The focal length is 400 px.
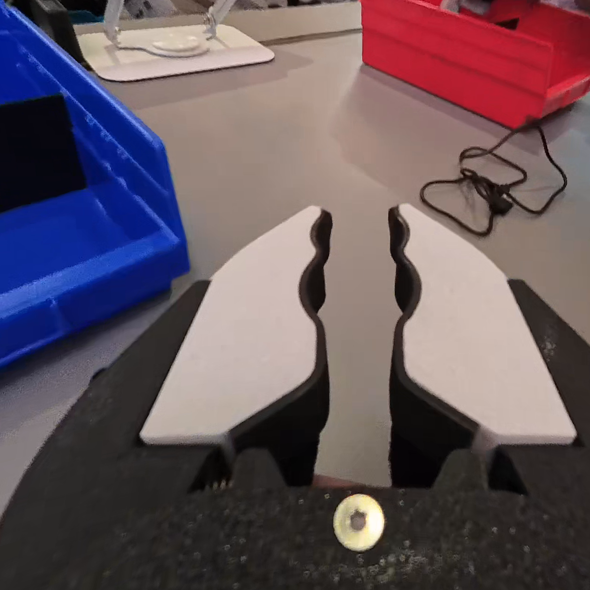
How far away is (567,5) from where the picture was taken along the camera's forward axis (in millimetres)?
573

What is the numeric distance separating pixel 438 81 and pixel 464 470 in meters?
0.533

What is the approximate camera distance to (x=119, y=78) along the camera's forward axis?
473mm

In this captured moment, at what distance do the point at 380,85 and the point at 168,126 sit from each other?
0.277m

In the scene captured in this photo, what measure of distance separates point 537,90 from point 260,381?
0.461 metres

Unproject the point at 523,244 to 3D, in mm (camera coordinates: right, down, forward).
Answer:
(187, -42, 300)

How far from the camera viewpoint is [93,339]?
25.4 centimetres

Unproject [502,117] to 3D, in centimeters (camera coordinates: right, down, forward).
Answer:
(24.8, -21.3, 42.2)

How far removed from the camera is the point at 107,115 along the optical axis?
0.788 feet

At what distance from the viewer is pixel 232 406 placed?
0.237ft

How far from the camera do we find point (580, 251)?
0.964 feet

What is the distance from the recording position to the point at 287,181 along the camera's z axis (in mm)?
353

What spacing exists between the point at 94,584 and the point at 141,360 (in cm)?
3.6

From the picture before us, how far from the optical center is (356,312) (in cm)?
26.0

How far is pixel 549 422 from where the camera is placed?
61 mm

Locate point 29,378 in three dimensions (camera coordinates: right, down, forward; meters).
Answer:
(-0.129, 0.038, 0.240)

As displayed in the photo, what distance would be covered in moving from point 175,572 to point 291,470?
0.510ft
